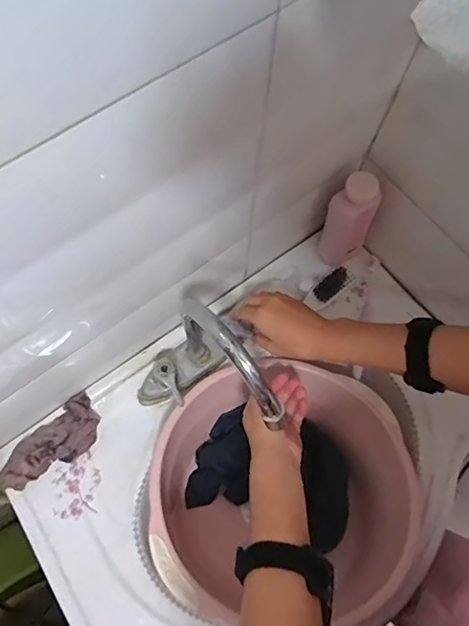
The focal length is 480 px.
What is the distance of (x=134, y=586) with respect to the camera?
23.42 inches

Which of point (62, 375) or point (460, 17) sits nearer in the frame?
point (460, 17)

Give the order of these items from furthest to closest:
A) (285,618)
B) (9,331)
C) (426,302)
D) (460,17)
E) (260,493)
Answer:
1. (426,302)
2. (9,331)
3. (260,493)
4. (285,618)
5. (460,17)

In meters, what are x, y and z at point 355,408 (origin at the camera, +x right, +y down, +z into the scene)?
(0.165, 0.130, 0.666)

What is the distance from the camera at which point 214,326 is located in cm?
44.4

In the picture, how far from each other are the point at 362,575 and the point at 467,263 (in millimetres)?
425

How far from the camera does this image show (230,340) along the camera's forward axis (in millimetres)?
436

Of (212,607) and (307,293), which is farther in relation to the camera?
(307,293)

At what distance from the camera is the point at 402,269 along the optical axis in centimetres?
71.3

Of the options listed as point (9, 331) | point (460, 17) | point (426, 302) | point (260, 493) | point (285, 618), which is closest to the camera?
point (460, 17)

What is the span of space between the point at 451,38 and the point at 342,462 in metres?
0.63

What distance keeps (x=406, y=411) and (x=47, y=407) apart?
499 millimetres

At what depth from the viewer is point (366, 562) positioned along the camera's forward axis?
656mm

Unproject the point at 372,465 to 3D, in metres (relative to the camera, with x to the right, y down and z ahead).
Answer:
(0.189, 0.208, 0.673)

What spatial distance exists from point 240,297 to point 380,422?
25.5 cm

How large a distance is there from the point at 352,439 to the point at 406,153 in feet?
1.27

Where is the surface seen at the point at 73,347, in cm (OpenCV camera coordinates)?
(-21.0, 4.4, 61.9)

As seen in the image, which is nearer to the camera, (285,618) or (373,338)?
(285,618)

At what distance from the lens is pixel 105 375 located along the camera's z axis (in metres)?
0.66

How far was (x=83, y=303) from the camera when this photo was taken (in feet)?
1.97

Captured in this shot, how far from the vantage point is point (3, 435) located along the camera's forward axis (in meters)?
0.63

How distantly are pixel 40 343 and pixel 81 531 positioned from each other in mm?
243

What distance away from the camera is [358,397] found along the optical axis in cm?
66.0
